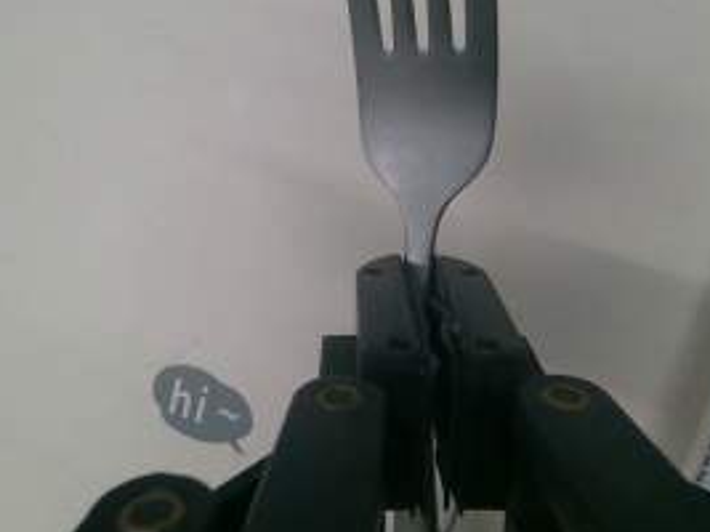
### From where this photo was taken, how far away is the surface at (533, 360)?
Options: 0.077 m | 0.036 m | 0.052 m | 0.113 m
0.077 m

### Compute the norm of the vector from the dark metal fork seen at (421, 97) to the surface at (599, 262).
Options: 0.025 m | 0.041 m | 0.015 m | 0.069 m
0.069 m

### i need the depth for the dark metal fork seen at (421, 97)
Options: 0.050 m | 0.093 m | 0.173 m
0.093 m

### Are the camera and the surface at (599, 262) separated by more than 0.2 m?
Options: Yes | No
No

